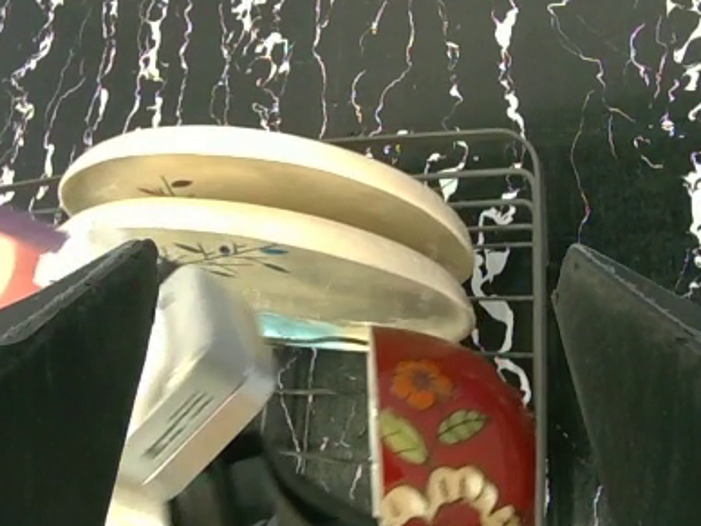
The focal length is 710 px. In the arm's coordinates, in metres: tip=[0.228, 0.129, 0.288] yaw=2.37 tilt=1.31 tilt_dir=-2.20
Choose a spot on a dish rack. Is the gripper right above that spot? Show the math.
Dish rack: at (499, 203)
Where the gripper would land: (602, 384)
Gap right in the image ≈ -0.047 m
Gap up in the image ≈ 0.110 m
Image right, in the arm's axes = (cos(yaw), sin(yaw)) = (cos(2.37), sin(2.37)) = (-0.717, 0.697)
Image up, in the arm's axes = (-sin(yaw), cos(yaw)) = (-0.697, -0.717)
Move = gap right × image right + gap up × image up = -0.047 × (-0.717, 0.697) + 0.110 × (-0.697, -0.717) = (-0.043, -0.112) m
Goal = tip + move = (0.228, 0.129) + (-0.043, -0.112) = (0.185, 0.017) m
Distance to move = √((-0.043)² + (-0.112)²) = 0.120 m
Lined up (within 0.02 m)? 0.120 ≥ 0.02, so no
